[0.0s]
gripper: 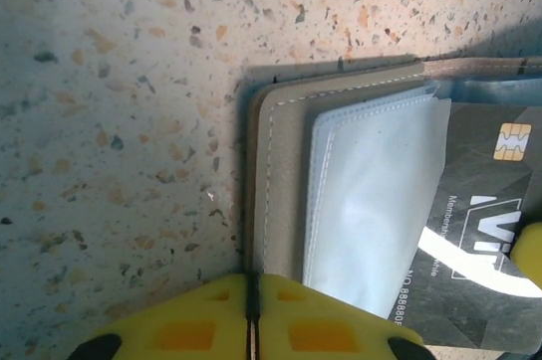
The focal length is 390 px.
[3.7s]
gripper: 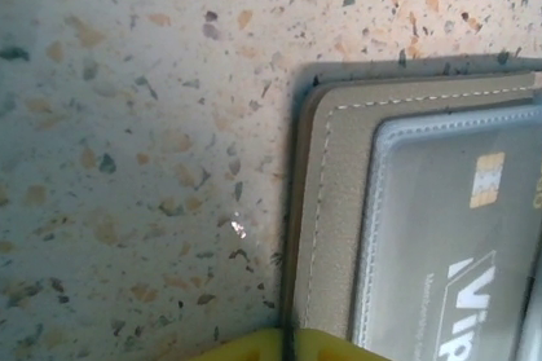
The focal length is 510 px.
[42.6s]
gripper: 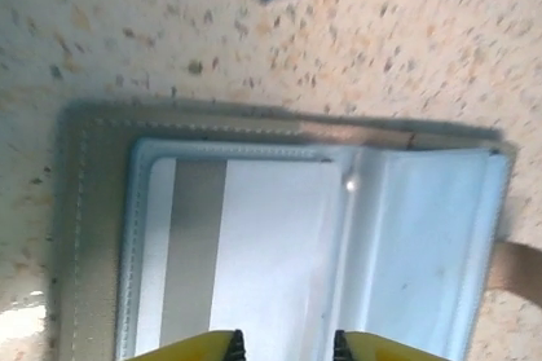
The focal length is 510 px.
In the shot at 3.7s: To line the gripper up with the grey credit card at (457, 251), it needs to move 0.036 m right.
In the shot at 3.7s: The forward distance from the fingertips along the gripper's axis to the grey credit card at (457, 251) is 0.022 m.
